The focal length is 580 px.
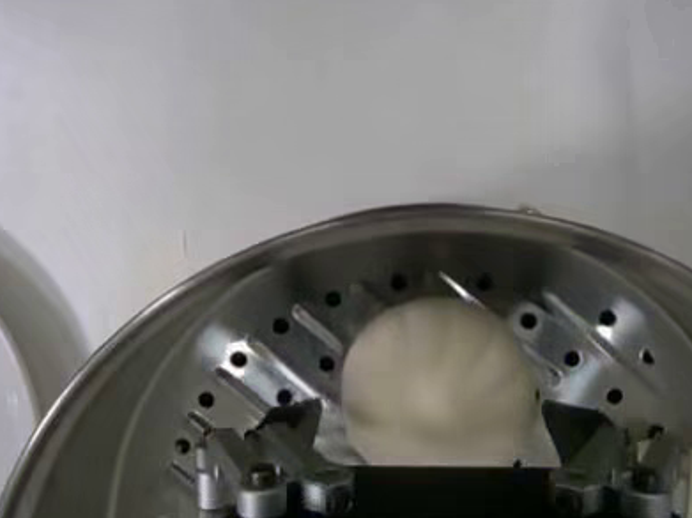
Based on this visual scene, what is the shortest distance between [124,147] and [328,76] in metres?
0.140

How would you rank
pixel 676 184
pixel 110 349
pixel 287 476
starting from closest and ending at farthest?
pixel 287 476
pixel 110 349
pixel 676 184

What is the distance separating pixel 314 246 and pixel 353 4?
0.257 meters

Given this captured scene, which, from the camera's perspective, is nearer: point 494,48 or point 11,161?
point 494,48

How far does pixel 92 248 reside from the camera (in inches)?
15.77

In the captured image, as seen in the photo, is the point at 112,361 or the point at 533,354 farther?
the point at 533,354

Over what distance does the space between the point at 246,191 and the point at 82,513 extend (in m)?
0.215

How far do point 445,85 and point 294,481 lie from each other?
0.288 metres

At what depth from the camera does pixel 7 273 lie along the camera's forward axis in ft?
1.337

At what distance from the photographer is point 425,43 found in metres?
0.370

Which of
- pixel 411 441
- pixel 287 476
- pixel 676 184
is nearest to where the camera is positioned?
pixel 287 476

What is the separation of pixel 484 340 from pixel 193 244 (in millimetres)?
244

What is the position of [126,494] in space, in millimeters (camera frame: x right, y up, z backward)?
(-93, -101, -256)

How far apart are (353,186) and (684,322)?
0.222 metres

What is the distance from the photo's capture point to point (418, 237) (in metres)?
0.230

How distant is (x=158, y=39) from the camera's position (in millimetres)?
386

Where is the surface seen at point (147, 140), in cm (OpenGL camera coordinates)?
(-12.7, 7.6, -39.2)

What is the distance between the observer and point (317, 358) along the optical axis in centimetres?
24.4

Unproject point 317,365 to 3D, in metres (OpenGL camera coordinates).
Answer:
(-0.011, -0.044, -0.244)

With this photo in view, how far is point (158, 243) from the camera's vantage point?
396mm

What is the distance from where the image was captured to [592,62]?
0.360m

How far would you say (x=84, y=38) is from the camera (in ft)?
1.282

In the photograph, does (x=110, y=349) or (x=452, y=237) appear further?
(x=452, y=237)
